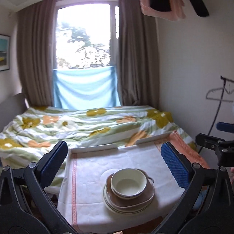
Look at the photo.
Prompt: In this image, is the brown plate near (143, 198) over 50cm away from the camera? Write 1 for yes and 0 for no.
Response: 0

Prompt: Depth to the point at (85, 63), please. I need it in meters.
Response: 1.49m.

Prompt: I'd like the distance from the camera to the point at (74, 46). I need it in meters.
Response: 1.33m.

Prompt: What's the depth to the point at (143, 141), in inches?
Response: 24in.

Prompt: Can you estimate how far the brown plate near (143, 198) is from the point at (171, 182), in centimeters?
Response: 20cm.

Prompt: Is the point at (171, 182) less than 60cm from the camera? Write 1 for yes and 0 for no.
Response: 1

